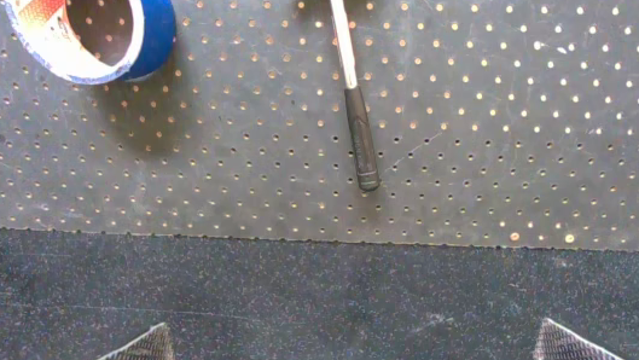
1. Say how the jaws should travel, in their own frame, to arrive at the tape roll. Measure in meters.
left by 0.214 m, up by 0.032 m and forward by 0.260 m
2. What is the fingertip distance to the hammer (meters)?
0.253 m
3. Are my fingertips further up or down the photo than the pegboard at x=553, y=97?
down
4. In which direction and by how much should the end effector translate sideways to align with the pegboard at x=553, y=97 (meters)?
right by 0.152 m
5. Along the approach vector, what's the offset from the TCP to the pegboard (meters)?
0.242 m
